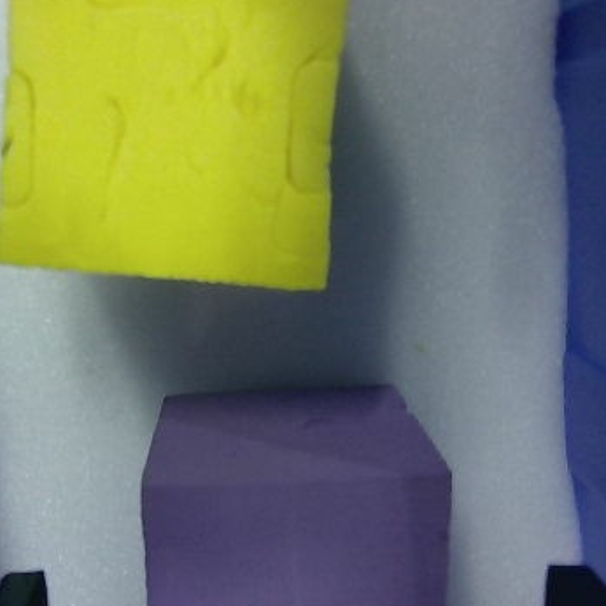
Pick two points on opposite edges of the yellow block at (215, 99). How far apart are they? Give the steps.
Actual size ≈ 5.4 cm
Opposite edges: (6, 82), (334, 110)
Size in the image = √((334 − 6)² + (110 − 82)²) = 329 px
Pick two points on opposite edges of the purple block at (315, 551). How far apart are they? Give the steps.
Actual size ≈ 5.5 cm
Opposite edges: (146, 551), (449, 551)
Size in the image = 449 − 146 = 303 px
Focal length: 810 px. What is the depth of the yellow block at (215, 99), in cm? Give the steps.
Distance from the camera = focal length × actual size / size in the image = 810 × 5.4 / 329 = 13.3 cm
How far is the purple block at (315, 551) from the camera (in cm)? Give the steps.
Distance from the camera = focal length × actual size / size in the image = 810 × 5.5 / 303 = 14.7 cm
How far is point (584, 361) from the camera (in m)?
0.19
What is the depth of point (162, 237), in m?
0.14
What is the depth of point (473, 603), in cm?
21.2
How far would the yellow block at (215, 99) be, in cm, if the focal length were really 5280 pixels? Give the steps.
Distance from the camera = focal length × actual size / size in the image = 5280 × 5.4 / 329 = 86.7 cm
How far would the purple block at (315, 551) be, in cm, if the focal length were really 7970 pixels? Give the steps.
Distance from the camera = focal length × actual size / size in the image = 7970 × 5.5 / 303 = 144.7 cm
